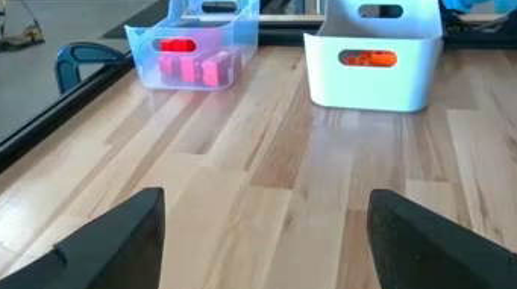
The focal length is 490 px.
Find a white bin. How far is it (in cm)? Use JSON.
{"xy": [370, 53], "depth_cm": 49.7}
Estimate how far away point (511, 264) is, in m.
0.071
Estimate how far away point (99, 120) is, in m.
0.547
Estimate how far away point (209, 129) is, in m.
0.507
